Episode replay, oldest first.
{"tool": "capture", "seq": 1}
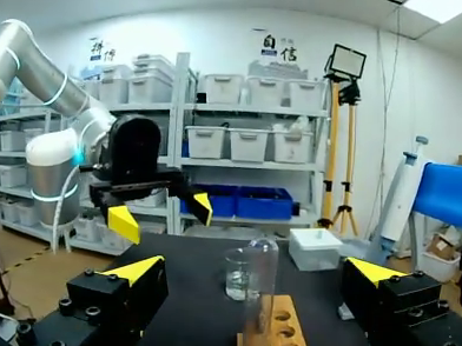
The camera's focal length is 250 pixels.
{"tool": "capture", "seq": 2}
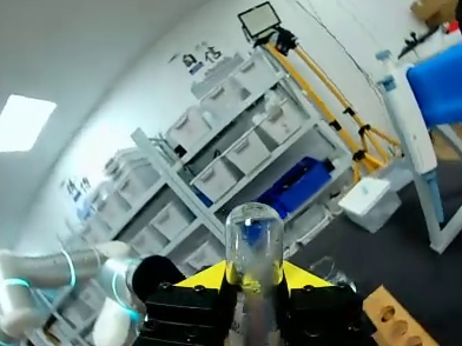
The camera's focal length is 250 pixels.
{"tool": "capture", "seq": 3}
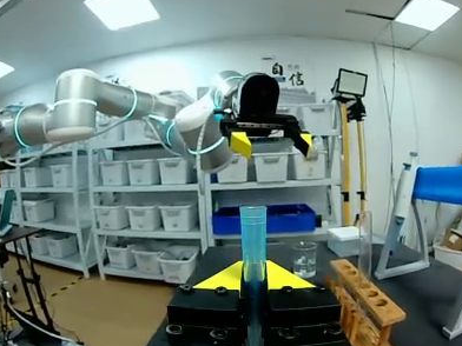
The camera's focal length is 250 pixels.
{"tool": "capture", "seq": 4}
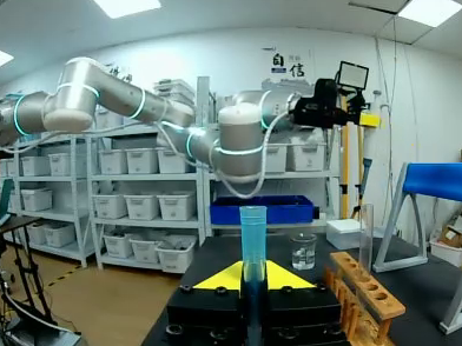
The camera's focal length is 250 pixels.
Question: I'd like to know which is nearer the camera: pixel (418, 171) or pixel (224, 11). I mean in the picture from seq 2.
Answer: Pixel (418, 171), by the look of it.

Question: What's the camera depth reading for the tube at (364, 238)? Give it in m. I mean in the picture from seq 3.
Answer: Its depth is about 0.32 metres.

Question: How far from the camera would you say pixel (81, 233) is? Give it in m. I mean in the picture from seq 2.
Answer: Depth: 2.03 metres.

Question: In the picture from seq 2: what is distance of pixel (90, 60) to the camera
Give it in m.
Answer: Approximately 1.82 metres.

